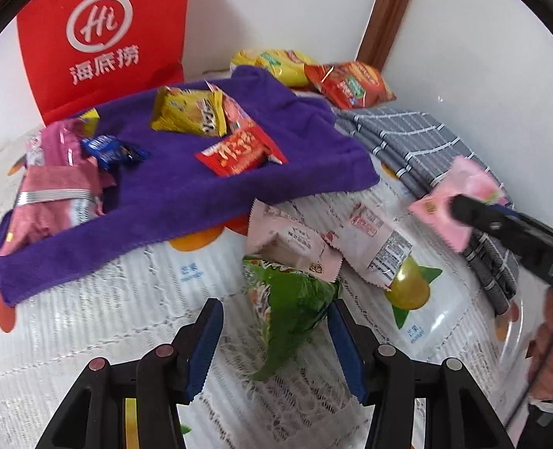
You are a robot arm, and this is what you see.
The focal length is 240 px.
Would you say point [394, 138] lies more than 40 centimeters from where the camera is? Format: JSON
Answer: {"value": false}
Give the depth of point [117, 377] relative to the camera. Report lengths in cm. Format: JSON
Answer: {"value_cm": 5.7}
Which has more distance from the camera: point [196, 241] or the crumpled green packet at [287, 304]? Format: JSON
Answer: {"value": "point [196, 241]"}
Let me know the depth of point [220, 279]. Report lengths in cm. Format: JSON
Answer: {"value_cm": 15.7}
From where this photo was taken, how far away is point [404, 75]? Report lengths in cm. Format: JSON
Answer: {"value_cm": 46.5}
Taking point [336, 319] as the closer one, how much farther is point [276, 371]? Report lengths in cm. Format: JSON
Answer: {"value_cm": 2.5}
Measure the crumpled green packet at [287, 304] to point [394, 138], straight line. Report lengths in cm. Format: JSON
Answer: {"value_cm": 25.2}
